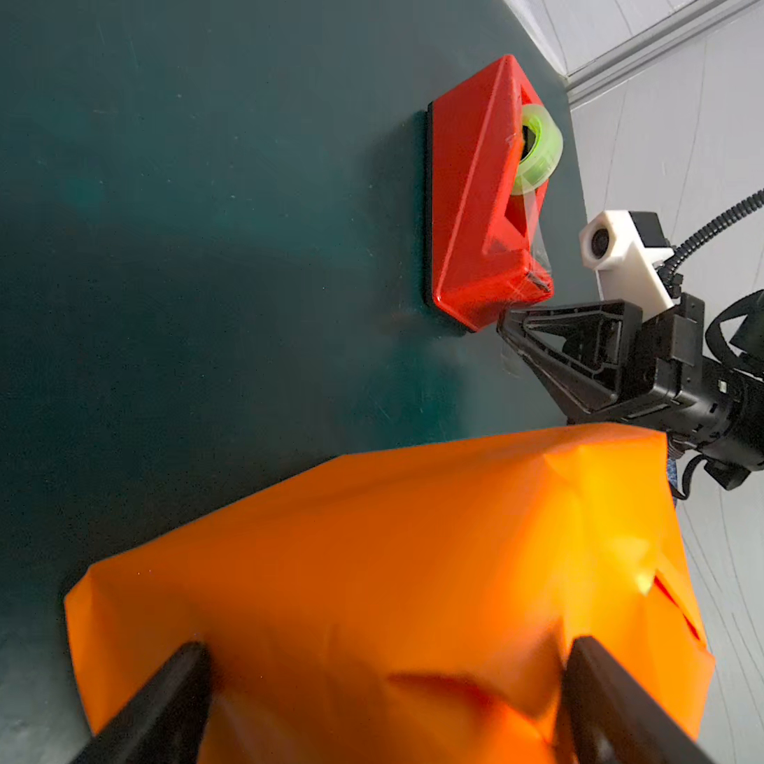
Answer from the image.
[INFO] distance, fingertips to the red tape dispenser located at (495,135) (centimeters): 30.2
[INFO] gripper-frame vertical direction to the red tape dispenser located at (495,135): up
